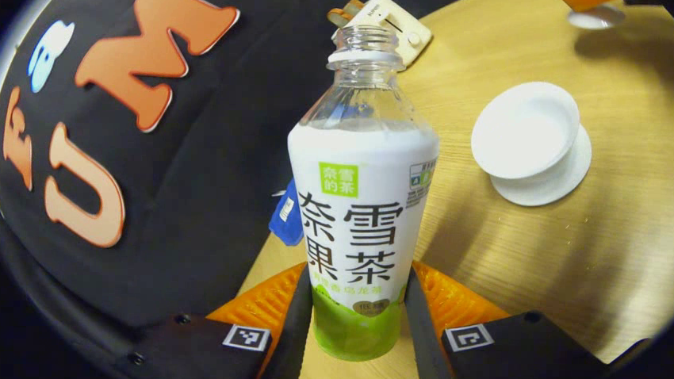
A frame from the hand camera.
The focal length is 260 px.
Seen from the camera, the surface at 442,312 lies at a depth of 8.7 cm.
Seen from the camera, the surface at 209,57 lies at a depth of 46.5 cm.
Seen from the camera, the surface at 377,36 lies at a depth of 7.4 cm.
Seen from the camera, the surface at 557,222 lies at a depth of 13.1 cm.
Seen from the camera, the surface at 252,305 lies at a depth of 9.7 cm.
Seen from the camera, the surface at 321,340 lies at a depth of 13.3 cm.
